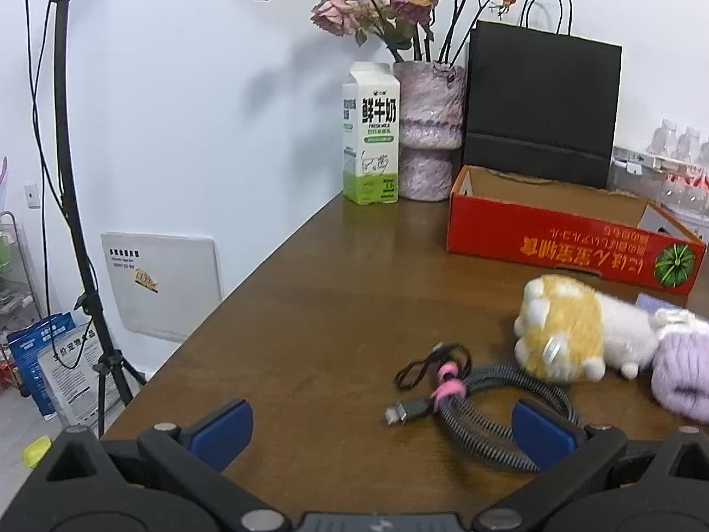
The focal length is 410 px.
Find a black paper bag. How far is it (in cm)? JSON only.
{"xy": [543, 108], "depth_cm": 56.4}
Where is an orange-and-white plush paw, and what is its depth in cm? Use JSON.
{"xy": [575, 337], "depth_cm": 21.8}
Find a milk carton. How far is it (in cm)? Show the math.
Position in the image: (371, 135)
Edge pixels: (343, 133), (399, 133)
Size in the image = 399 - 343 = 56 px
True size ≈ 8.7 cm
Distance = focal length * true size / size in the image = 410 * 8.7 / 56 = 63.7 cm
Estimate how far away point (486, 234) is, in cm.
44.4
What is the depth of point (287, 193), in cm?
82.7
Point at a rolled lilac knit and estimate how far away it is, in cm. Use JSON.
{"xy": [706, 380], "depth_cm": 20.6}
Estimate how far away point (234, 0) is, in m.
0.639
